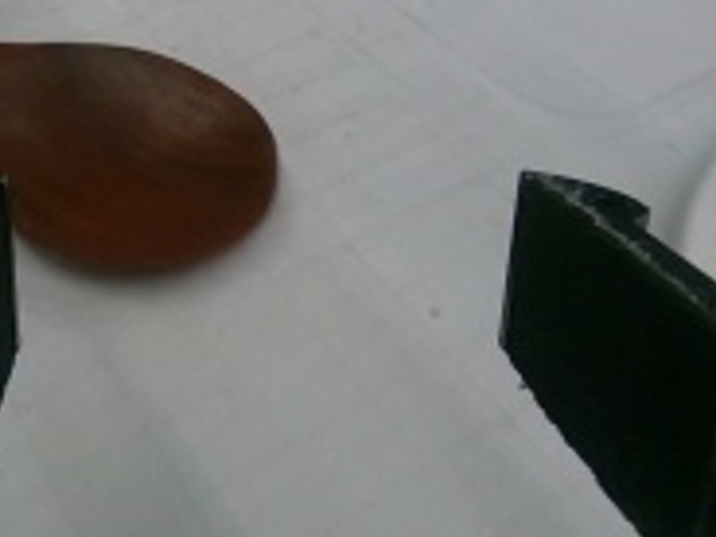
the surface at (492, 418) observed depth (inches): 8
less depth (the surface at (640, 293) vs the surface at (107, 110)): surface at (640, 293)
the surface at (371, 457) range from camera (inches): 8
shallower of the surface at (75, 33) and the surface at (628, 422): surface at (628, 422)
distance the surface at (628, 422) to the surface at (492, 418) (inches): 5
